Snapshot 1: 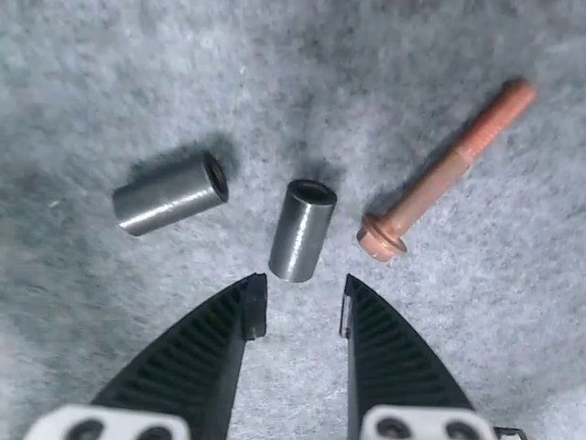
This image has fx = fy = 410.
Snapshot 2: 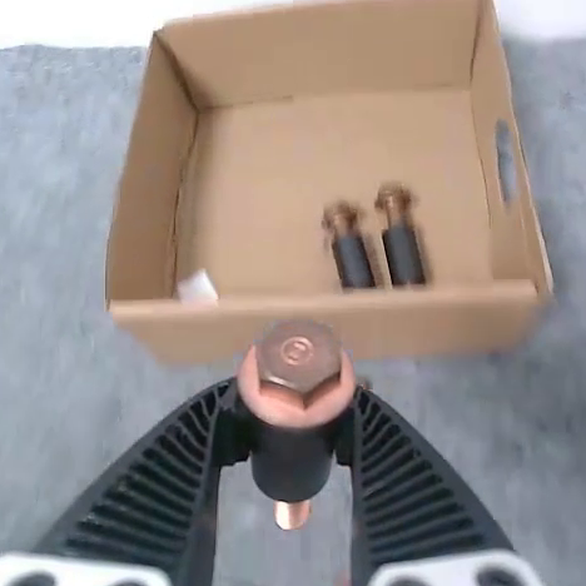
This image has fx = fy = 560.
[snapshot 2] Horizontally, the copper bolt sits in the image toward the right.
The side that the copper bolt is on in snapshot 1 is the right.
